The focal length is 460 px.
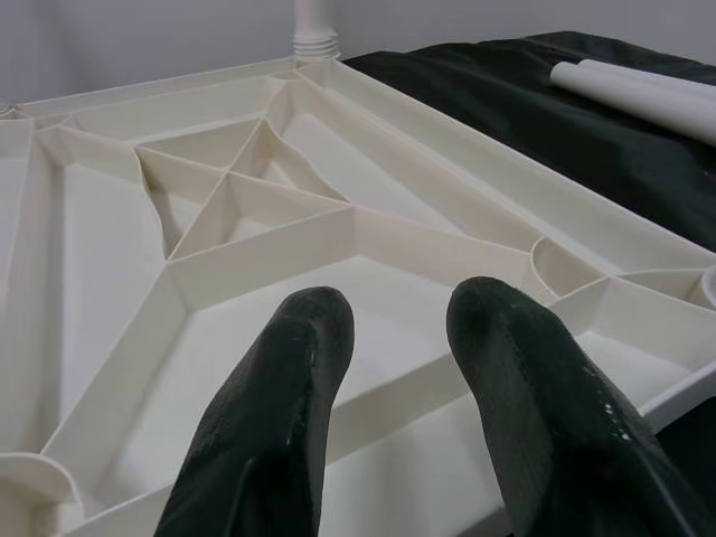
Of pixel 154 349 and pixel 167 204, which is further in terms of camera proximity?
pixel 167 204

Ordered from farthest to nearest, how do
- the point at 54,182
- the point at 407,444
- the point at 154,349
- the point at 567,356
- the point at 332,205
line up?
the point at 54,182
the point at 332,205
the point at 154,349
the point at 407,444
the point at 567,356

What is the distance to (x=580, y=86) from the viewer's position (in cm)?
47.1

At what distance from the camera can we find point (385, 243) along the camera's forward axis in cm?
25.3

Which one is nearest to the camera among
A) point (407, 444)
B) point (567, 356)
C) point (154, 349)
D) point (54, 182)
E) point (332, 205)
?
point (567, 356)

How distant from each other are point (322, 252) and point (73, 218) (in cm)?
18.0

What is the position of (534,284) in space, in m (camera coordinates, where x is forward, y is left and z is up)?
(0.206, -0.078, -0.007)

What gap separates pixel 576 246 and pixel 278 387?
232 millimetres

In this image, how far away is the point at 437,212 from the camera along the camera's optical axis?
0.290 metres

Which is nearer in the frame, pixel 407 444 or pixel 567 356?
pixel 567 356

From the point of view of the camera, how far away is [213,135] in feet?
1.183

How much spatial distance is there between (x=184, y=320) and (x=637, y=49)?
694 mm

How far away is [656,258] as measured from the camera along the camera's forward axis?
21.8 centimetres

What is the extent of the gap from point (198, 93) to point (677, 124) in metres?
0.434

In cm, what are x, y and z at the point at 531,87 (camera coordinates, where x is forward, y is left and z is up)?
(49.6, -18.6, 19.8)

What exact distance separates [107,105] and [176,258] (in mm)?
276

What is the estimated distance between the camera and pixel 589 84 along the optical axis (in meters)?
0.463

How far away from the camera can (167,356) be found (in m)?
0.202

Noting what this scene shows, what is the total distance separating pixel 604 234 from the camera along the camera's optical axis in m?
0.240

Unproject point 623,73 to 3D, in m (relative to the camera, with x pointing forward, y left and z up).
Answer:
(0.465, -0.269, 0.201)

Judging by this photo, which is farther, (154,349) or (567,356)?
(154,349)

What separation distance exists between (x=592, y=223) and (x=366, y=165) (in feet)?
0.571

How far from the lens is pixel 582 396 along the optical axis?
5.9cm
